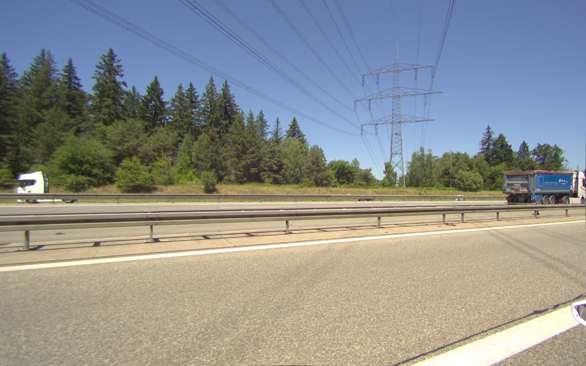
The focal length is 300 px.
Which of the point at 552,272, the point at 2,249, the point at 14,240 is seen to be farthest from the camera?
the point at 14,240

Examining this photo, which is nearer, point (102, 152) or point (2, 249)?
point (2, 249)

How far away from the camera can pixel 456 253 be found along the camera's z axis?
701 cm

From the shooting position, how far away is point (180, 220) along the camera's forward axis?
784cm

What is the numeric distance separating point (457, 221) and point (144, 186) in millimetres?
57650

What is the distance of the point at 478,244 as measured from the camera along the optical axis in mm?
8257

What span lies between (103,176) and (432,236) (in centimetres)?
6069

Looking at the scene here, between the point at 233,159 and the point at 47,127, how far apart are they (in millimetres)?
40082

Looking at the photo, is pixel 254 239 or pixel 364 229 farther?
pixel 364 229

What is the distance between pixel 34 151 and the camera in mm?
61801

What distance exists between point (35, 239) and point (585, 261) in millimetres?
13662

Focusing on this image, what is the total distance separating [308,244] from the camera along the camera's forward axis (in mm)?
7902

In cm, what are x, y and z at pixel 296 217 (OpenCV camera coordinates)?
(3, 97, 953)

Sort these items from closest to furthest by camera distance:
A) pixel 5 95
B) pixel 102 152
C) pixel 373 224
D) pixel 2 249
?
pixel 2 249
pixel 373 224
pixel 102 152
pixel 5 95

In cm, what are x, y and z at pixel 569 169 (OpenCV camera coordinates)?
(2854, -162, 3124)

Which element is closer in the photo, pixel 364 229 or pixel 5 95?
pixel 364 229

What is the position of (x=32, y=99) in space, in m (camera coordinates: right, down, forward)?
(-58.65, -18.44, 67.11)

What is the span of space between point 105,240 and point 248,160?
2817 inches

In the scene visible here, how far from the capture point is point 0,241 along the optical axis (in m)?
8.01

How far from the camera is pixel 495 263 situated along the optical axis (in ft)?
20.4

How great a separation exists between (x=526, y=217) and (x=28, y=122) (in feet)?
288

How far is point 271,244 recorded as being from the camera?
7.71 meters

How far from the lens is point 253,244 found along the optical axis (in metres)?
7.80
